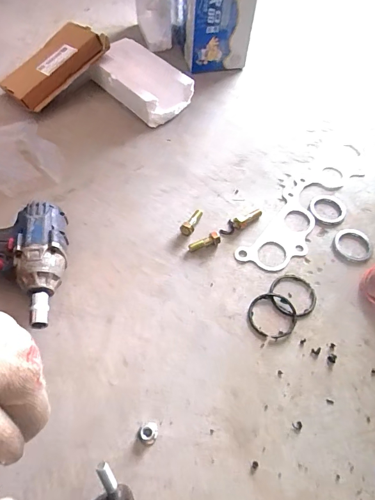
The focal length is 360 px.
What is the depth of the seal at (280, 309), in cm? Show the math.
Edges: (246, 316), (297, 316)
Real span ≈ 6.5 cm
Apparent span = 297 - 246 = 51 px
Distance from the camera = focal length · real span / apparent span = 360 · 6.5 / 51 = 45.9 cm
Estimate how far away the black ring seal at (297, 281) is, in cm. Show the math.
Edges: (276, 277), (313, 310)
Real span ≈ 6.5 cm
Apparent span = √((313 - 276)² + (310 - 277)²) = 50 px
Distance from the camera = focal length · real span / apparent span = 360 · 6.5 / 50 = 46.8 cm
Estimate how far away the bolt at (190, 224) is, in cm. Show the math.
Edges: (202, 211), (181, 234)
Real span ≈ 4.6 cm
Apparent span = √((202 - 181)² + (234 - 211)²) = 31 px
Distance from the camera = focal length · real span / apparent span = 360 · 4.6 / 31 = 53.4 cm
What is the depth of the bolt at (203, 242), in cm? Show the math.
Edges: (188, 251), (220, 235)
Real span ≈ 5.1 cm
Apparent span = √((220 - 188)² + (251 - 235)²) = 36 px
Distance from the camera = focal length · real span / apparent span = 360 · 5.1 / 36 = 51.0 cm
